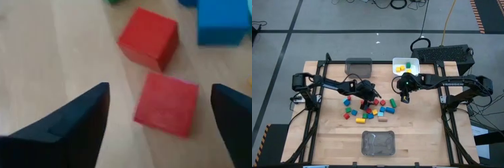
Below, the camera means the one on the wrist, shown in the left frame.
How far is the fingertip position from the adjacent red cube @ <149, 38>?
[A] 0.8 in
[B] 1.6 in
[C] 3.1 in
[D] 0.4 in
B
